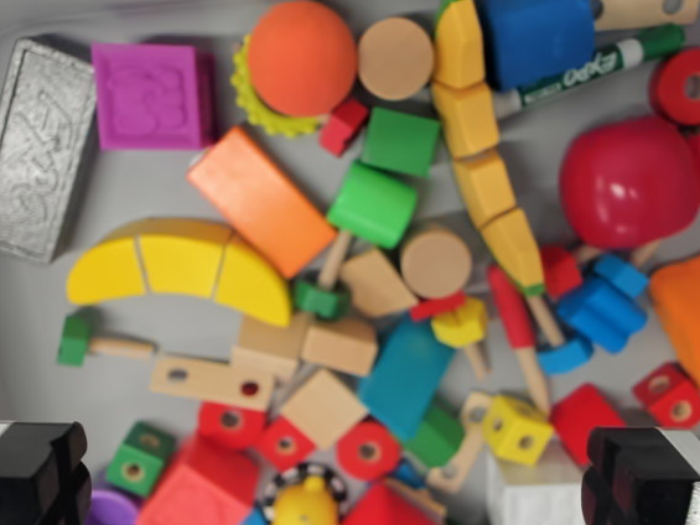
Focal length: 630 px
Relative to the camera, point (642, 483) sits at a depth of 100 mm.
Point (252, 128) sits 401 mm from the camera.
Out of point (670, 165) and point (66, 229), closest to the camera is point (670, 165).
